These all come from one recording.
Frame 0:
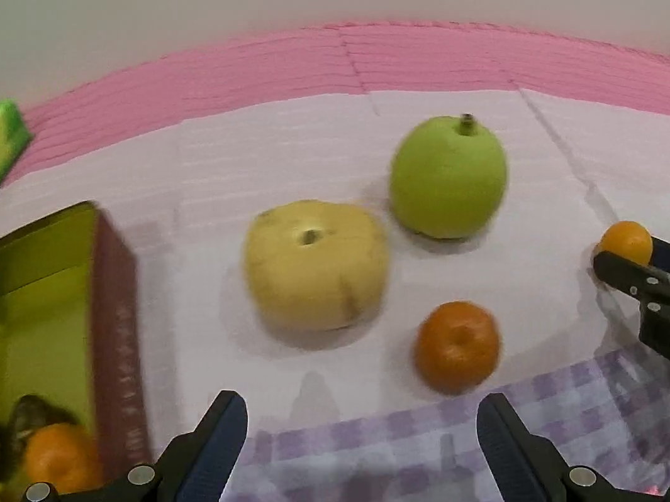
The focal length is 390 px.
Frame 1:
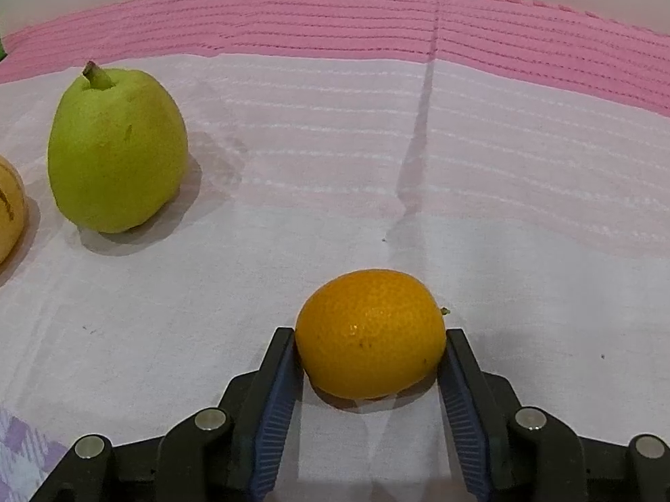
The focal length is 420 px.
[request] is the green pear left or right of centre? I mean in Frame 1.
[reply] left
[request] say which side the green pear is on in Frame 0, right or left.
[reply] right
